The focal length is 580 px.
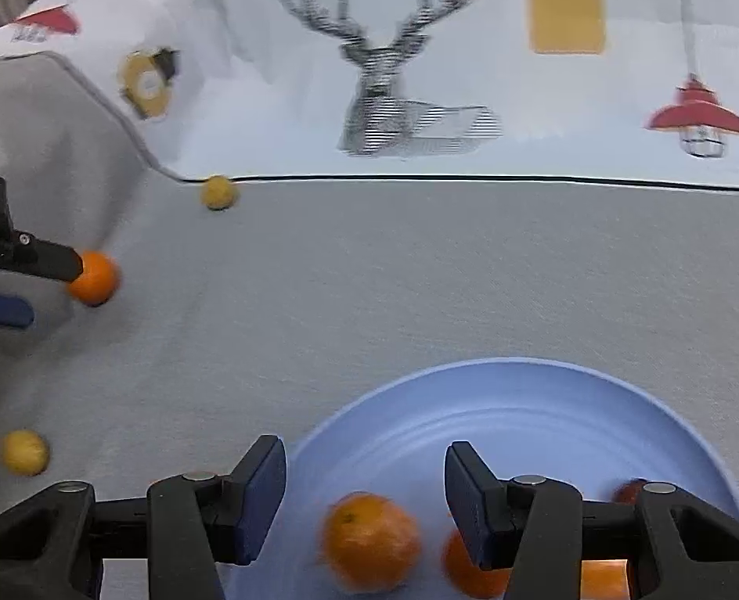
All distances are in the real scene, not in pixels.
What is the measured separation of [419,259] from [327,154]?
0.485ft

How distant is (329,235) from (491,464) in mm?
195

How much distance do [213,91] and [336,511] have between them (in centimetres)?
43.4

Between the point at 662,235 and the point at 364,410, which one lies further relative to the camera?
the point at 662,235

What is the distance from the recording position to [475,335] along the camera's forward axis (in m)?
0.29

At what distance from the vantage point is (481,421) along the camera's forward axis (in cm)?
24.9

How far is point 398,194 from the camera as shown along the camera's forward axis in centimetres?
39.3

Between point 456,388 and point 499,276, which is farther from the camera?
point 499,276

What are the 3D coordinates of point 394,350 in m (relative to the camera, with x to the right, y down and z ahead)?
(0.013, 0.026, 0.300)

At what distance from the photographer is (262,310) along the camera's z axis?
34.3cm

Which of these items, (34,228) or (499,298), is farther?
(34,228)

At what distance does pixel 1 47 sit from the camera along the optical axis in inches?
15.14

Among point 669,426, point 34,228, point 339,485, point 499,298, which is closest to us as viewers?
point 669,426

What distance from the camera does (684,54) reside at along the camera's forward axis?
0.37 metres

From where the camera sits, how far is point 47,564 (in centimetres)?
6.2

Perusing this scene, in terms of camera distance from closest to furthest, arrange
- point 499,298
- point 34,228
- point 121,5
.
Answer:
point 499,298, point 34,228, point 121,5

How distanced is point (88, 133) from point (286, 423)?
27.8 cm

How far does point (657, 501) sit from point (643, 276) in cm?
24.1

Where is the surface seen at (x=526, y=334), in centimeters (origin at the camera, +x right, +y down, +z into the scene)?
(7.9, 1.7, 28.9)

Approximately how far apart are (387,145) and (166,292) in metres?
0.20

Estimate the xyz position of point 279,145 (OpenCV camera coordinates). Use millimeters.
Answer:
(-74, -127, 467)

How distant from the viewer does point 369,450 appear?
248 mm

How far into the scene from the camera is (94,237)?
0.41 meters
